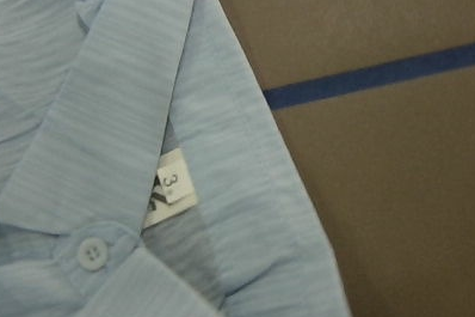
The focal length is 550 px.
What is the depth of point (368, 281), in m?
0.206
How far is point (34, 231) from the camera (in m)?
0.222
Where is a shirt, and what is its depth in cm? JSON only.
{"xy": [38, 75], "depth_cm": 24.8}
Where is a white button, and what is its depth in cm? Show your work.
Location: (93, 251)
Endpoints: (92, 237), (92, 270)
Span in the image = 270 - 237 = 33 px
True span ≈ 1.3 cm
Depth = focal length · true span / span in the image = 550 · 1.3 / 33 = 21.7 cm
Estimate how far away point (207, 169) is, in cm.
22.4
